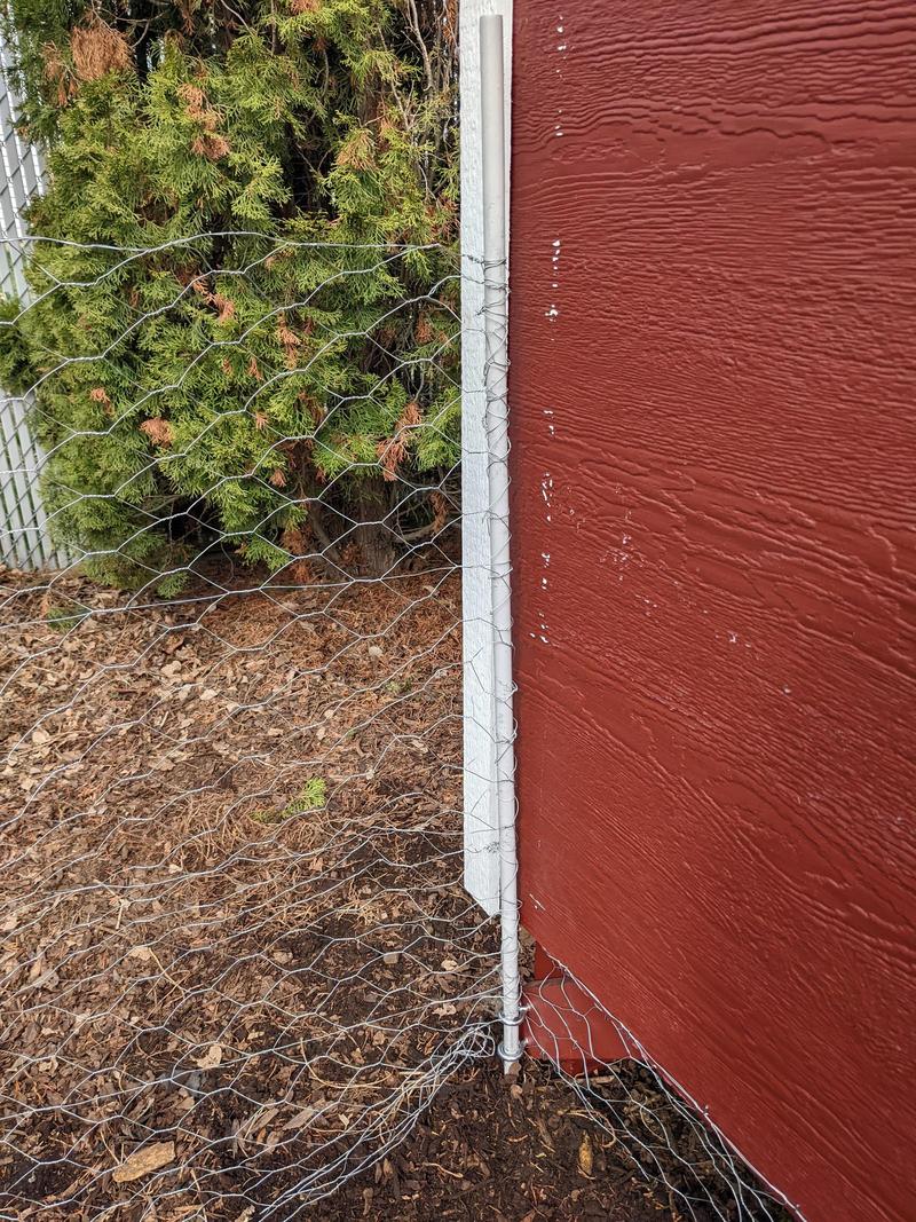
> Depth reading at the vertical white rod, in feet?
~4.1 feet
